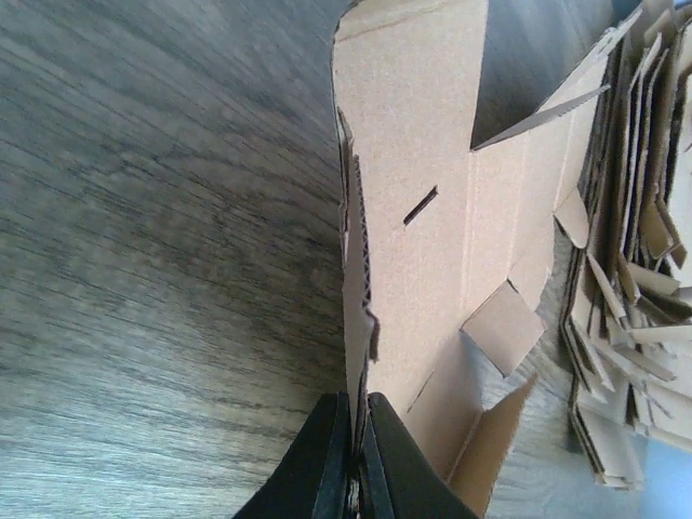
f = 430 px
- Checking: how far is the surface at (129, 306) from my camera right now? Give it in cm. Just the number.
= 12.4
- Along the viewing direction, how far away is the surface at (275, 38)? Give it in cm. Just the number.
= 15.6
- Where along the depth axis is the surface at (300, 148), counting from the camera? Give it in cm. Just the number.
= 16.6
- which is deeper the surface at (271, 18) or the surface at (644, 251)
= surface at (644, 251)
